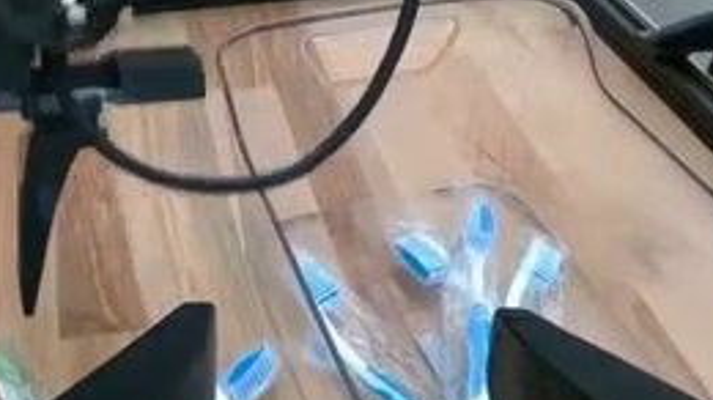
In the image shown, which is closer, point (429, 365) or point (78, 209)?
point (429, 365)

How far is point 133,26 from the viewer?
58.9cm

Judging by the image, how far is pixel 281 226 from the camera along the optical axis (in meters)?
0.44

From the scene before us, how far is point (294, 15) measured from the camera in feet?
2.02

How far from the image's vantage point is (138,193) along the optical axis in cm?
45.7

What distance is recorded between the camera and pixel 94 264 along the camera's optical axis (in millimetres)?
414

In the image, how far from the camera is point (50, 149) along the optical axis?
31.4cm

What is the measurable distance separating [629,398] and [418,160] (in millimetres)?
411

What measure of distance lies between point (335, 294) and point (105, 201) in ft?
0.44

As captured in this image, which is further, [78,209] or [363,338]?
[78,209]

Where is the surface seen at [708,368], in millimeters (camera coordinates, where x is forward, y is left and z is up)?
(389, -146, -71)

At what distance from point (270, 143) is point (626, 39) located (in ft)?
0.81

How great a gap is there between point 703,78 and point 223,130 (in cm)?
28.5

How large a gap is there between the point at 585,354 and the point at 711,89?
19.16 inches

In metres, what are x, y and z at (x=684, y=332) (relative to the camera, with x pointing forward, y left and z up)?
(0.404, -0.141, -0.058)

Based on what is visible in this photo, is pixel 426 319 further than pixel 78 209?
No

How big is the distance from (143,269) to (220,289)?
3.9 centimetres

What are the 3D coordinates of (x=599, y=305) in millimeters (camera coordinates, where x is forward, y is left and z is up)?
(414, -108, -47)

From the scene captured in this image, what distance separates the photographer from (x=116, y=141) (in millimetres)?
490

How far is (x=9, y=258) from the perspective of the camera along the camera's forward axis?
1.357 ft

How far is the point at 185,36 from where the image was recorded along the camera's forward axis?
0.58 m
